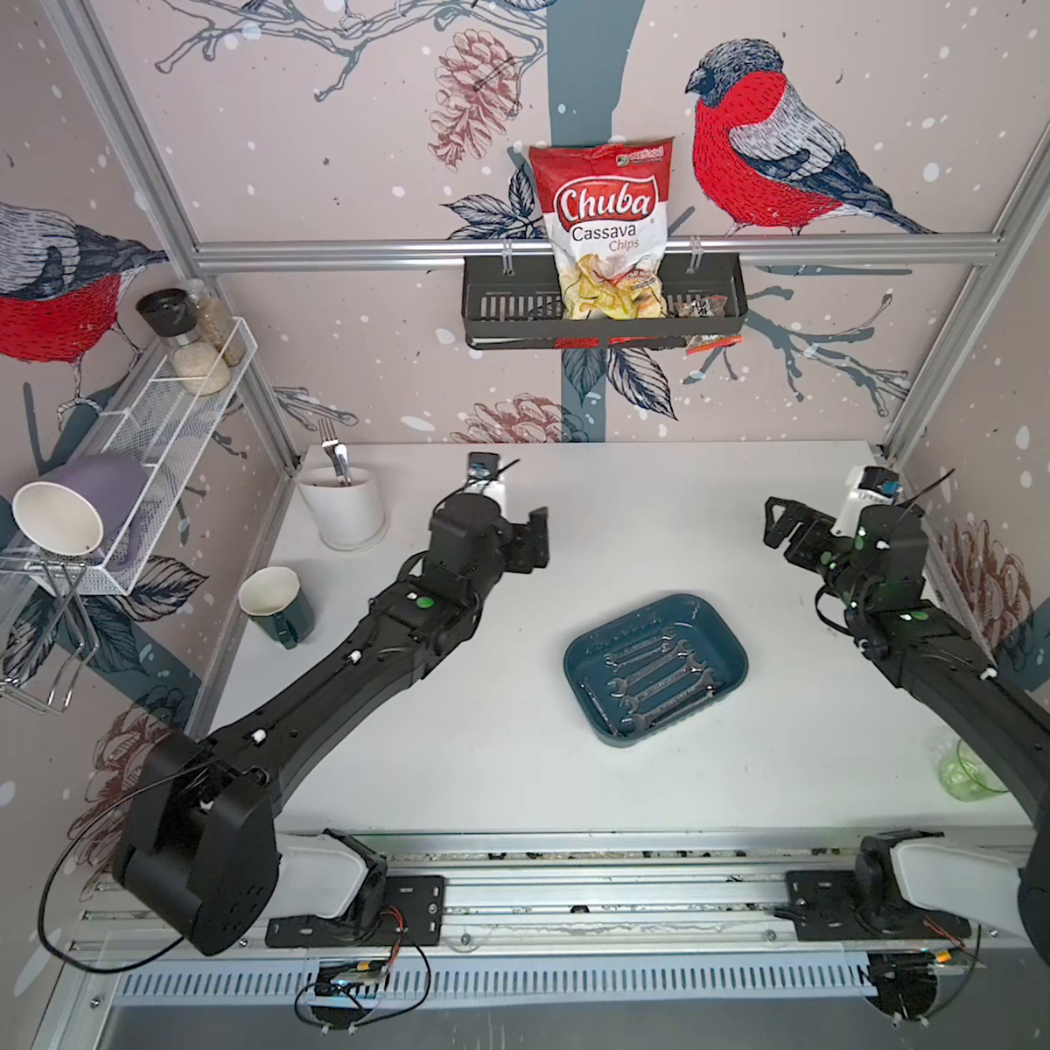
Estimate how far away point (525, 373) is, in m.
1.164
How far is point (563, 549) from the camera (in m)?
1.096
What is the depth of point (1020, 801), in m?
0.476
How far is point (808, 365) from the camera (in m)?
1.170
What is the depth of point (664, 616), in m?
0.981
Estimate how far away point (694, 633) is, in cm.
97.5
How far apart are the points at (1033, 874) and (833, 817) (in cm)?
41.0
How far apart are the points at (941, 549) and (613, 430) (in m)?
0.631
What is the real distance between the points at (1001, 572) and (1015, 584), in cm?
3.2
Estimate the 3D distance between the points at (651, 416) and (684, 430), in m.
0.074
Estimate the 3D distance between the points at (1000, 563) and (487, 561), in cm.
83.4
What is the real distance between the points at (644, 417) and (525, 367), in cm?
25.3
